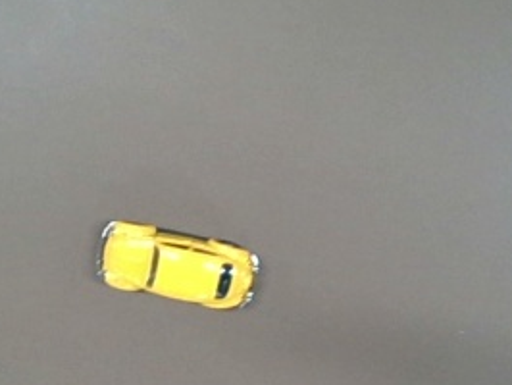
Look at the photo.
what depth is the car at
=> ~50.7 centimeters
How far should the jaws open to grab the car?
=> ~4.4 centimeters
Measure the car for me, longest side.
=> ~11.0 centimeters
